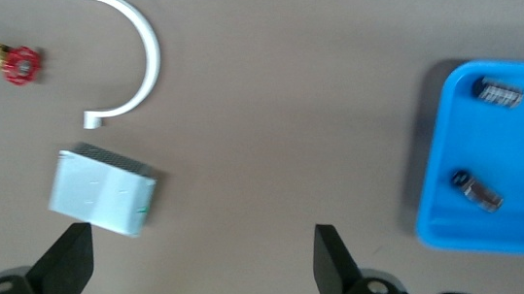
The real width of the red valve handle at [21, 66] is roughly 40 mm.
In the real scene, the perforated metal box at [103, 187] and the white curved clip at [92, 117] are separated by 98 mm, point to point.
